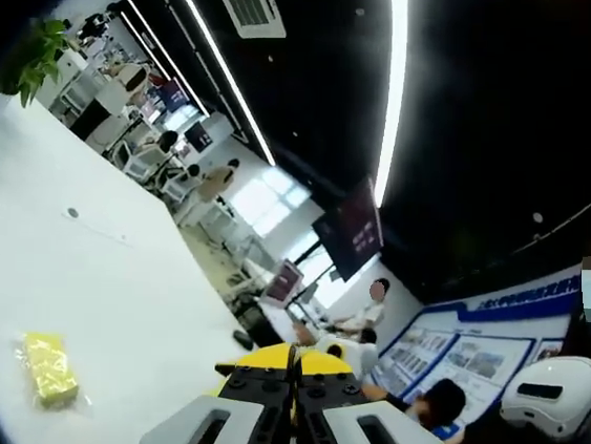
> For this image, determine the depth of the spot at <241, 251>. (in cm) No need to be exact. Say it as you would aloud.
Four hundred fifty-five centimetres.
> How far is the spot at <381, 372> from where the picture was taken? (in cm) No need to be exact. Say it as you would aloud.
Two hundred seventy centimetres.
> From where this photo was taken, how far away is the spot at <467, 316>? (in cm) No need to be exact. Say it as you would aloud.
One hundred ninety-two centimetres.
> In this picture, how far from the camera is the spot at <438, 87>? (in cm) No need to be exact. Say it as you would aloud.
One hundred thirty-six centimetres.
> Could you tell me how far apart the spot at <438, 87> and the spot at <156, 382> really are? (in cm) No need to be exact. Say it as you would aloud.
Two hundred thirty-seven centimetres.
